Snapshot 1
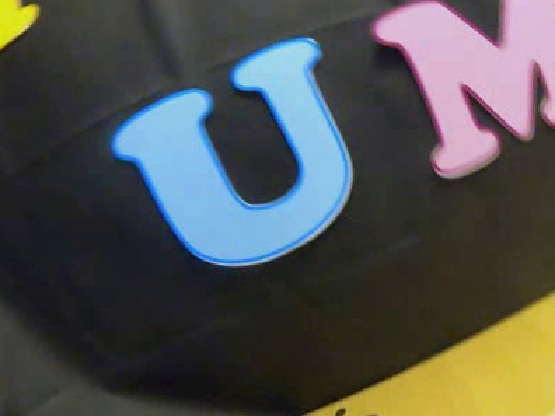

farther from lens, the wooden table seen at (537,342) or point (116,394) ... point (116,394)
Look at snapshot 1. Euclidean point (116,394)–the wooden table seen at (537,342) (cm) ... 78.1
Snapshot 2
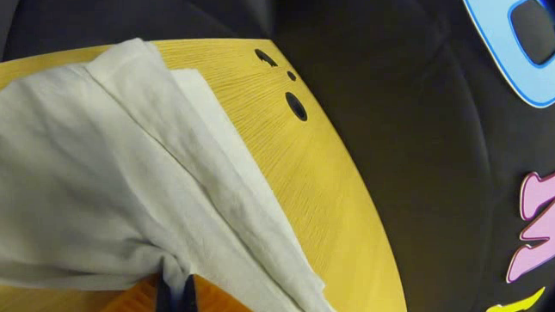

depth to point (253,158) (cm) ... 24.5
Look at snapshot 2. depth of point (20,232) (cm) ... 7.3
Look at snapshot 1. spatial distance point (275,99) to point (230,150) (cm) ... 10.7
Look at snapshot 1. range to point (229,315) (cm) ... 72.7
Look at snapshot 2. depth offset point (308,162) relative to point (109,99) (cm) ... 21.7
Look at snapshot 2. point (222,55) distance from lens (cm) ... 30.4
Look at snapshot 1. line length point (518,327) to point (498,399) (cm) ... 22.8
